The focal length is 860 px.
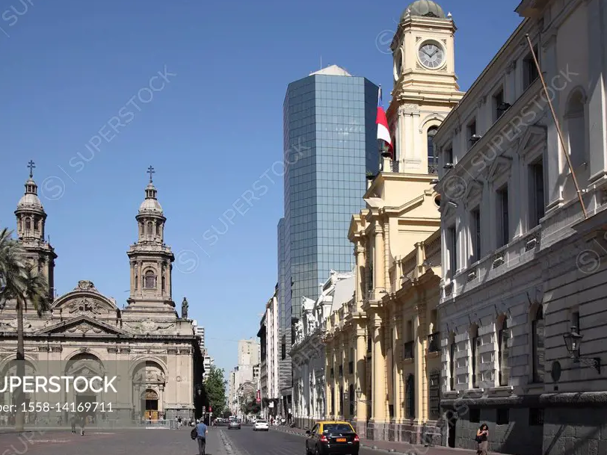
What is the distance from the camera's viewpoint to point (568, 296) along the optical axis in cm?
2146

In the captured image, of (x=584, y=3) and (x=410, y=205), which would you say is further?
(x=410, y=205)

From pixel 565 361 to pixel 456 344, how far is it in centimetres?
1111

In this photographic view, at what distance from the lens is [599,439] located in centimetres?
1922

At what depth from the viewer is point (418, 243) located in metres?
40.3

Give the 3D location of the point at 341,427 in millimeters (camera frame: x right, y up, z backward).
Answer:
(1333, -7064, -30347)

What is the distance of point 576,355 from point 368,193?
3173 centimetres

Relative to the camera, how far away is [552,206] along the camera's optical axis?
22.3 metres

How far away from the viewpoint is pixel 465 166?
3158 cm

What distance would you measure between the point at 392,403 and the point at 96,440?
58.9 ft

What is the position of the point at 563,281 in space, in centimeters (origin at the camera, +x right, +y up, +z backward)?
(659, -136, -2177)

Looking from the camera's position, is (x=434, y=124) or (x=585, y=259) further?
(x=434, y=124)

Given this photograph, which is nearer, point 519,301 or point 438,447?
point 519,301

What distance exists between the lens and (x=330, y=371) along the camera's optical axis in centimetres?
7022

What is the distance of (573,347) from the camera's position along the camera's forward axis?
20.3m

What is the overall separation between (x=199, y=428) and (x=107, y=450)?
6872 millimetres

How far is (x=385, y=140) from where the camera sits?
150ft

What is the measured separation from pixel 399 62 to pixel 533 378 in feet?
91.2

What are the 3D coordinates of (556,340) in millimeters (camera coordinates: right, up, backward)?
(6501, -2900, -22060)

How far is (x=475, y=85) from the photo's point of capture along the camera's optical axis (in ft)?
99.8

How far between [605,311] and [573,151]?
4498mm

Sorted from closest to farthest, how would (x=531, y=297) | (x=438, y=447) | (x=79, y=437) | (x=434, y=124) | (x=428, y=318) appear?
(x=531, y=297) → (x=438, y=447) → (x=428, y=318) → (x=434, y=124) → (x=79, y=437)

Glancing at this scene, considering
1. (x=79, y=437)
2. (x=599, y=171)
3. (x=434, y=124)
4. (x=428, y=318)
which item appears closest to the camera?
(x=599, y=171)
